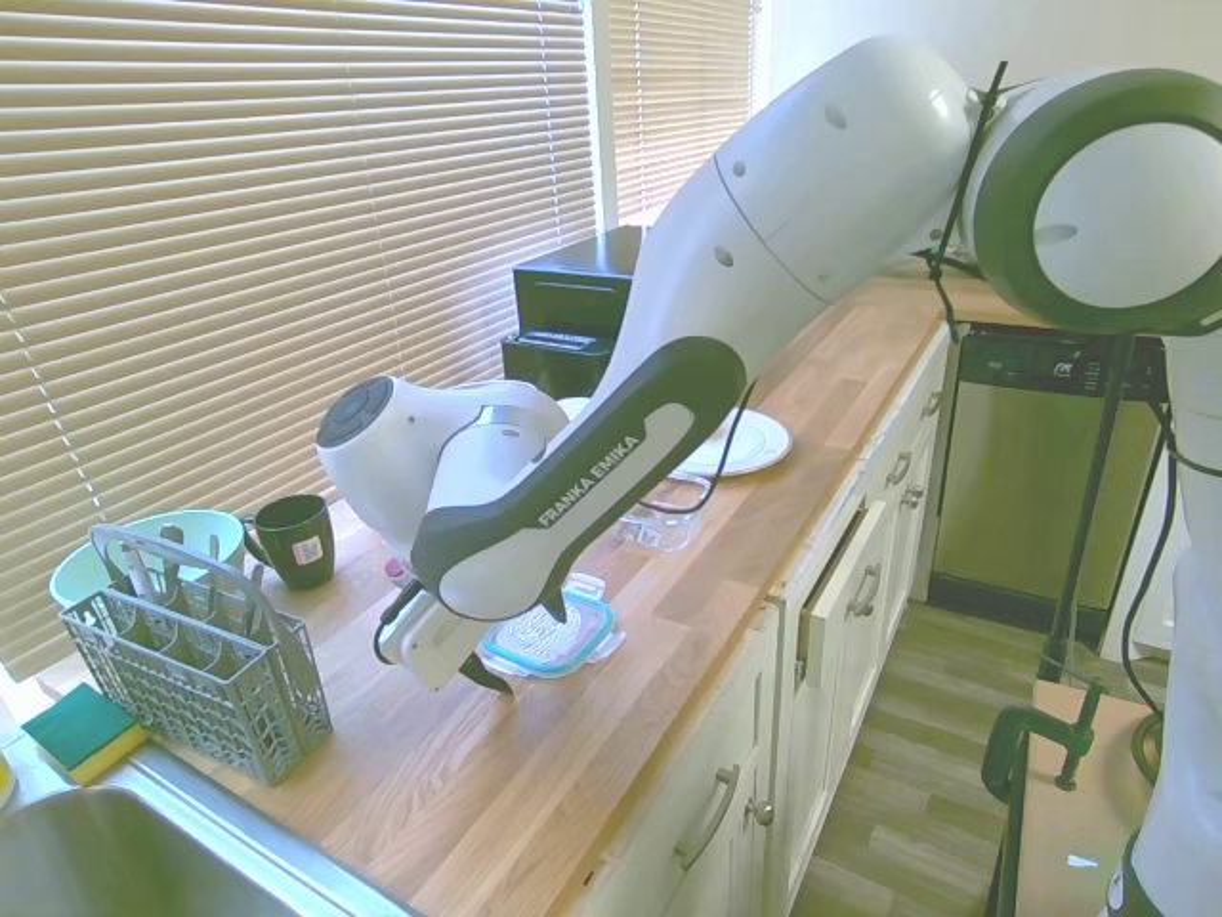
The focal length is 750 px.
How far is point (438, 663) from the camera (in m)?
0.645
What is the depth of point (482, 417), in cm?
53.1
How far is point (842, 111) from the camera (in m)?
0.356
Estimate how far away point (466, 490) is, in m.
0.485
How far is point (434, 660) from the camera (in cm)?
64.1
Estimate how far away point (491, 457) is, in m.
0.503
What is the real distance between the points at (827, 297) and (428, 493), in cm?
31.3
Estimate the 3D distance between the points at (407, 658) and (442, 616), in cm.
4.3
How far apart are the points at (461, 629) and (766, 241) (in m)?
0.432
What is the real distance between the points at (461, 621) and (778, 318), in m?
0.396
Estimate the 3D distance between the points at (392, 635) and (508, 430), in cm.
21.7
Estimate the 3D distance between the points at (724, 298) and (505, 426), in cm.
19.6
